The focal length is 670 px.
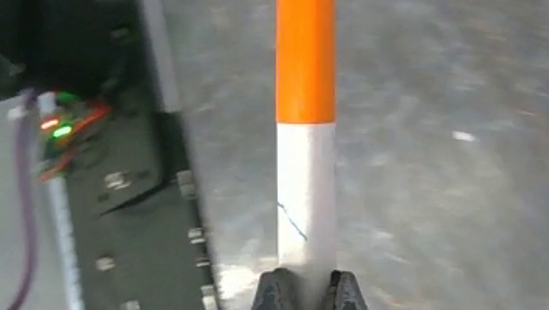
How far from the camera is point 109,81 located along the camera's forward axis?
422mm

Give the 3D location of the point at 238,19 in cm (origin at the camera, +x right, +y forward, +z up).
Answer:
(-1.9, 38.5, 7.5)

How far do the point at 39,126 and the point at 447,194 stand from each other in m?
0.32

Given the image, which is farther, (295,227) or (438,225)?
(438,225)

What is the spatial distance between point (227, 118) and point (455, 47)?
13.9cm

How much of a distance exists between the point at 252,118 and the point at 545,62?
0.16 m

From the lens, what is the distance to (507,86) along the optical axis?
27.9cm

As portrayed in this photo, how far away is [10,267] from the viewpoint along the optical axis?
1.655 ft

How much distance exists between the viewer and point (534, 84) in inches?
10.69

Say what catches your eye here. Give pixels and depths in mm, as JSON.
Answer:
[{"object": "orange pen", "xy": [306, 208], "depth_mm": 134}]

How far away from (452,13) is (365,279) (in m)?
0.13

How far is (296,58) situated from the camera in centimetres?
13.3

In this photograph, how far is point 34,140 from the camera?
1.635ft

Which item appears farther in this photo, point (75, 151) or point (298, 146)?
point (75, 151)

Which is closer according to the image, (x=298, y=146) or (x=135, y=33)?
(x=298, y=146)

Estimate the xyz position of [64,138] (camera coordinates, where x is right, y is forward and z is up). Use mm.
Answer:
(-139, 460, 10)

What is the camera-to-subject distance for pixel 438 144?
0.30 meters

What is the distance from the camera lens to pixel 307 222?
134 mm
